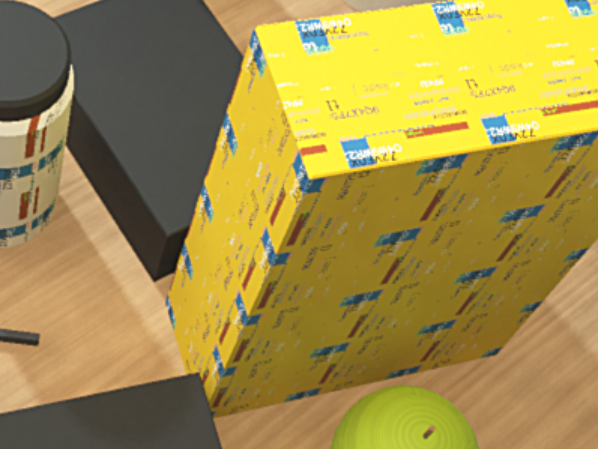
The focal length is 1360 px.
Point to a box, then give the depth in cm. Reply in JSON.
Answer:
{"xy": [416, 183], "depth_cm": 47.6}

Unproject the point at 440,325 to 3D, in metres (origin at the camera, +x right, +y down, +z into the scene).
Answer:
(0.065, 0.046, 0.621)

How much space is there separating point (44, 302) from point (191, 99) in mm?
122

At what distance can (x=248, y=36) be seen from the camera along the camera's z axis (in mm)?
753

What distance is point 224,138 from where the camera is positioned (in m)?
0.526

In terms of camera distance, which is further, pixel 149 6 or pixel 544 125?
pixel 149 6

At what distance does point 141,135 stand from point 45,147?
70mm

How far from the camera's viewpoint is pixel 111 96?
0.656m

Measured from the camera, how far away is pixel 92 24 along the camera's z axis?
0.674m

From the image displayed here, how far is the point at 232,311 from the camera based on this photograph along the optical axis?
55.7 cm

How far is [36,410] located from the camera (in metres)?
0.589

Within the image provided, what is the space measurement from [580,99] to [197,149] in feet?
0.729

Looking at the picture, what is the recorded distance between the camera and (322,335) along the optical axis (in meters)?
0.584

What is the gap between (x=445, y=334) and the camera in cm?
63.4

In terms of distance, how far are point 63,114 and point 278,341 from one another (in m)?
0.134

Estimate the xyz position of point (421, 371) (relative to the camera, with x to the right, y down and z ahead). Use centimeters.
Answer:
(6.1, 7.3, 67.5)
